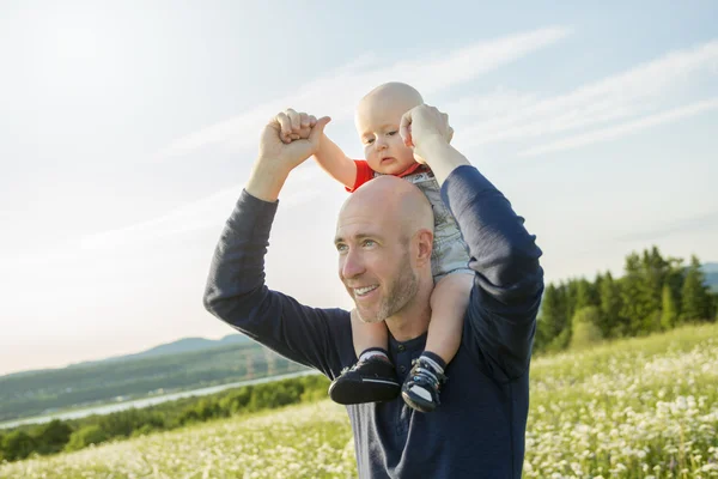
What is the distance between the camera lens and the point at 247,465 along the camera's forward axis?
904 centimetres

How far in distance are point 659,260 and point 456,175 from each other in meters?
59.0

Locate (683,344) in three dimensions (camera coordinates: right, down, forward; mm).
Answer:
(8250, 2659, 18406)

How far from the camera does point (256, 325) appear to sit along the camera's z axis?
2893 millimetres

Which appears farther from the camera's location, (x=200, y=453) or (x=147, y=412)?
(x=147, y=412)

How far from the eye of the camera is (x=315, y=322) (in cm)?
304

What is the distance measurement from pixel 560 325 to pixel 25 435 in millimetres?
46190

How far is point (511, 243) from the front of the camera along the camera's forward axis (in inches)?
83.9

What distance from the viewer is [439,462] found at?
2.47 metres

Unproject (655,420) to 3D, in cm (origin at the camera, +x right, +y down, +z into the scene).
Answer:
(268, 164, 656)

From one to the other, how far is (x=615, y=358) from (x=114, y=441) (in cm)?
1337

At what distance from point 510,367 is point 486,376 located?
0.13m

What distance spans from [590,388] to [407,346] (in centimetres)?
937

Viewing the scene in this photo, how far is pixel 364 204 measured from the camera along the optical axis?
8.57 feet

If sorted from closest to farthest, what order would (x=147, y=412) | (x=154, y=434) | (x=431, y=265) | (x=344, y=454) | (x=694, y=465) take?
(x=431, y=265)
(x=694, y=465)
(x=344, y=454)
(x=154, y=434)
(x=147, y=412)

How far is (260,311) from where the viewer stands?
114 inches

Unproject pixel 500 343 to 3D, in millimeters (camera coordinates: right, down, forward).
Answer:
(461, 336, 2355)

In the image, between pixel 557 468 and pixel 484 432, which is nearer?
pixel 484 432

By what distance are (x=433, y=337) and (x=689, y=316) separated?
180 feet

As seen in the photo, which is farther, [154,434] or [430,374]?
[154,434]

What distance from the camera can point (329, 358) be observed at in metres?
3.07

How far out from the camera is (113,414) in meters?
27.7

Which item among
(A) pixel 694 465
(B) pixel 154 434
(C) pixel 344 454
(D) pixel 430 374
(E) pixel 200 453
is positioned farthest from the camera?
(B) pixel 154 434
